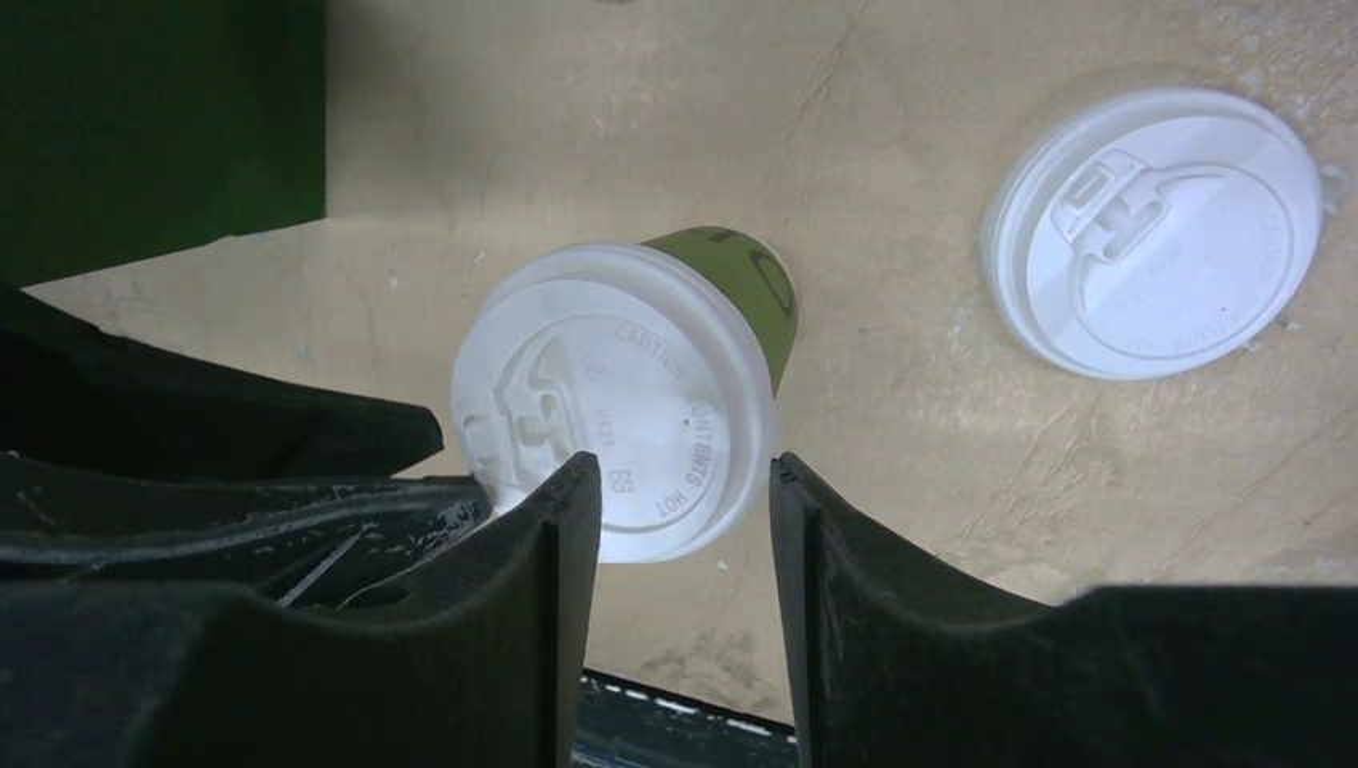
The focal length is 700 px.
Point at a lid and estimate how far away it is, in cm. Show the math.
Location: (1152, 224)
Opposite edges: (1092, 108), (1217, 357)
Apparent size = √((1217 - 1092)² + (357 - 108)²) = 279 px
True size ≈ 8.5 cm
Depth = focal length × true size / apparent size = 700 × 8.5 / 279 = 21.3 cm
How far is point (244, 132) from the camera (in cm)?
27.6
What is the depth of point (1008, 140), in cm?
22.7
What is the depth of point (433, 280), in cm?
32.9
